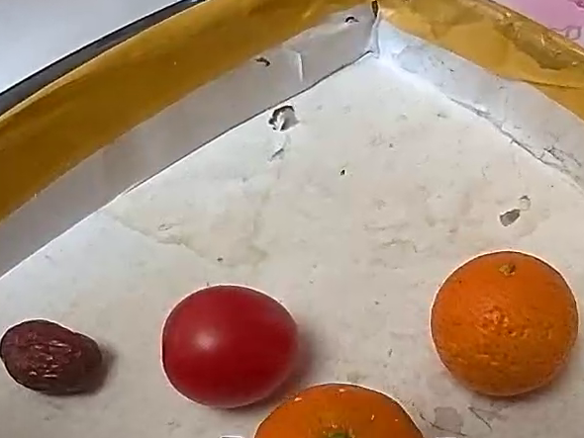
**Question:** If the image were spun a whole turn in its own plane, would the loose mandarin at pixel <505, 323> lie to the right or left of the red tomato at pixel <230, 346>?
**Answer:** Right

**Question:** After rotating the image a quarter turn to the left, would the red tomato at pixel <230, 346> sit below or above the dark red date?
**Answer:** Above

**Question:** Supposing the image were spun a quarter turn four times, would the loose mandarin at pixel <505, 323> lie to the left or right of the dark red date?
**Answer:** Right

